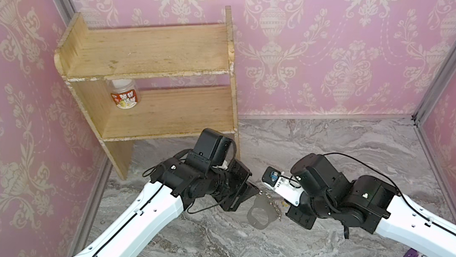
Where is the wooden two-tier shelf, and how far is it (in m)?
(159, 82), 1.157 m
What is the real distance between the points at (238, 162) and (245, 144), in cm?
47.0
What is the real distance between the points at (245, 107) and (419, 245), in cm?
87.8
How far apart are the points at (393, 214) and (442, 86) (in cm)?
86.2
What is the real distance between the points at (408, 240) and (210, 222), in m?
0.60
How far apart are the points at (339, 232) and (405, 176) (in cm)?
32.9
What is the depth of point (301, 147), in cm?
114.4
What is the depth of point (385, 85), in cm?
116.2
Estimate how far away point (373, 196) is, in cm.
49.8
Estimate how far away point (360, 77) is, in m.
1.13
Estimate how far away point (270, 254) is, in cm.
88.7
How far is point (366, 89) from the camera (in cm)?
117.3
